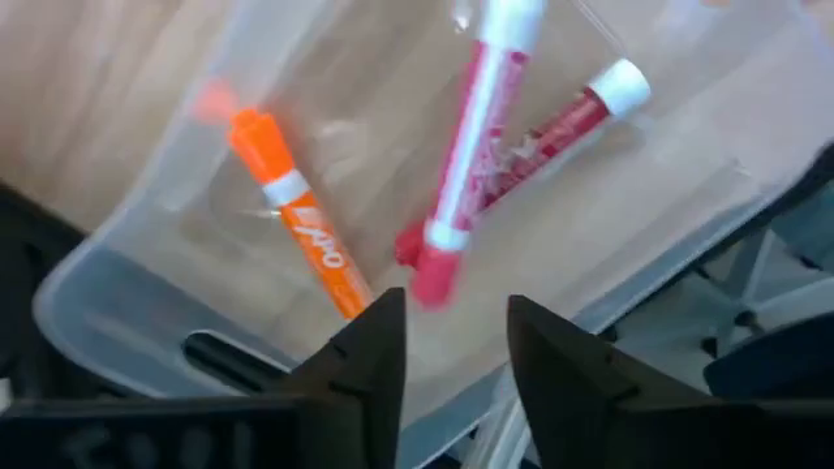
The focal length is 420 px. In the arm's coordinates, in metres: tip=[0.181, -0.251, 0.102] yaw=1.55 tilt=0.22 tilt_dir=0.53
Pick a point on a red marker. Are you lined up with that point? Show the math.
Red marker: at (560, 124)
Going straight down, the gripper lands at: (420, 176)
Error right in the image ~ 0.053 m
Error up in the image ~ 0.027 m
Image right, in the arm's axes = (cos(yaw), sin(yaw)) = (cos(1.55), sin(1.55)) = (0.021, 1.000)
Image up, in the arm's axes = (-sin(yaw), cos(yaw)) = (-1.000, 0.021)
Move = error right * image right + error up * image up = 0.053 * (0.021, 1.000) + 0.027 * (-1.000, 0.021) = (-0.026, 0.054) m
New position = tip + move = (0.181, -0.251) + (-0.026, 0.054) = (0.155, -0.197) m
Length of the move = sqrt((-0.026)**2 + 0.054**2) = 0.060 m
Lined up (within 0.02 m)? 0.060 >= 0.02, so no
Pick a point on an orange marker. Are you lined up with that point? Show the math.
Orange marker: at (297, 222)
Going straight down, the gripper lands at: (420, 176)
Error right in the image ~ -0.053 m
Error up in the image ~ -0.011 m
Image right, in the arm's axes = (cos(yaw), sin(yaw)) = (cos(1.55), sin(1.55)) = (0.021, 1.000)
Image up, in the arm's axes = (-sin(yaw), cos(yaw)) = (-1.000, 0.021)
Move = error right * image right + error up * image up = -0.053 * (0.021, 1.000) + (-0.011) * (-1.000, 0.021) = (0.010, -0.053) m
New position = tip + move = (0.181, -0.251) + (0.010, -0.053) = (0.191, -0.304) m
Length of the move = sqrt(0.010**2 + (-0.053)**2) = 0.054 m
Lined up (within 0.02 m)? 0.054 >= 0.02, so no
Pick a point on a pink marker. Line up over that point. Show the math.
Pink marker: at (468, 145)
Going straight down, the gripper lands at: (420, 176)
Error right in the image ~ 0.016 m
Error up in the image ~ 0.021 m
Image right, in the arm's axes = (cos(yaw), sin(yaw)) = (cos(1.55), sin(1.55)) = (0.021, 1.000)
Image up, in the arm's axes = (-sin(yaw), cos(yaw)) = (-1.000, 0.021)
Move = error right * image right + error up * image up = 0.016 * (0.021, 1.000) + 0.021 * (-1.000, 0.021) = (-0.021, 0.016) m
New position = tip + move = (0.181, -0.251) + (-0.021, 0.016) = (0.160, -0.235) m
Length of the move = sqrt((-0.021)**2 + 0.016**2) = 0.026 m
Lined up before moving (within 0.02 m)? 0.026 >= 0.02, so no
